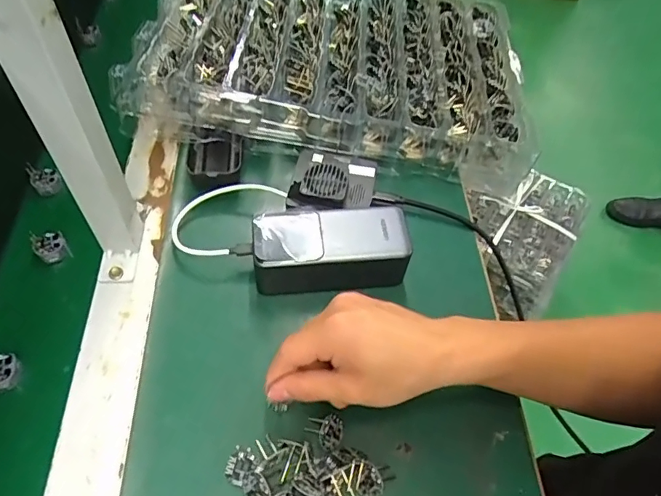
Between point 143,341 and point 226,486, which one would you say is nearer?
point 226,486

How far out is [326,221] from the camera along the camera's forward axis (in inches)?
16.16

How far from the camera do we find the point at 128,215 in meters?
0.411

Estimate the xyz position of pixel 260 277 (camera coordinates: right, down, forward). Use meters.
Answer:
(-0.058, 0.024, 0.412)

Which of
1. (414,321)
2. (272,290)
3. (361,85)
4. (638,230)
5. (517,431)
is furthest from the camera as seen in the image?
(638,230)

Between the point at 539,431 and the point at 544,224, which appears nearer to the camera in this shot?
the point at 539,431

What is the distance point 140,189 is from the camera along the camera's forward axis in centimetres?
48.3

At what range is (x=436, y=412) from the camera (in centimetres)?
38.5

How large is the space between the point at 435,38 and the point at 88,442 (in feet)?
1.747

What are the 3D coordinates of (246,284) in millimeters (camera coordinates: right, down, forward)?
(-72, 31, 424)

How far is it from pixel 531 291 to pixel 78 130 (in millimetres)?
912

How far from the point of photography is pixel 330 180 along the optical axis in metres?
0.448

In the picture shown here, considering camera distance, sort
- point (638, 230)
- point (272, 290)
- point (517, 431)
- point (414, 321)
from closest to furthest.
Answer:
point (414, 321) → point (517, 431) → point (272, 290) → point (638, 230)

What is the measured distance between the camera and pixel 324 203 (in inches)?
17.28

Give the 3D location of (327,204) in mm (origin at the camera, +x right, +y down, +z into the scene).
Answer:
(-3, -39, 438)

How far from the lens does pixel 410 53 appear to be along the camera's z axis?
0.548 metres

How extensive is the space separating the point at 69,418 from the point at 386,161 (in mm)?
347

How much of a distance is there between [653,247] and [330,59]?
1.289 metres

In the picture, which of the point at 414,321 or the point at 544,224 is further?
the point at 544,224

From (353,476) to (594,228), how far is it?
1.317 metres

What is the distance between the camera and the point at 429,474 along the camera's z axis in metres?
0.360

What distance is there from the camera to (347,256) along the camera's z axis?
1.314 feet

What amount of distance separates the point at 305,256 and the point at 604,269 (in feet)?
4.371
